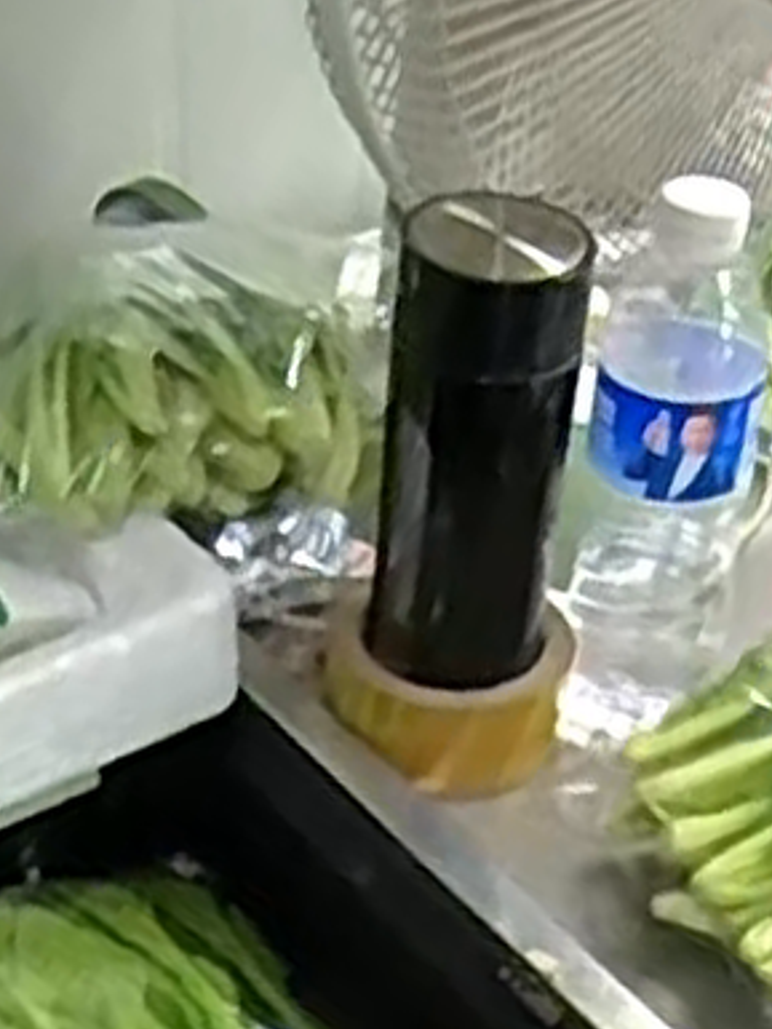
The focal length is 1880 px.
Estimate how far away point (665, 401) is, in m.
0.683
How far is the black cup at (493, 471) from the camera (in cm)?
69.5
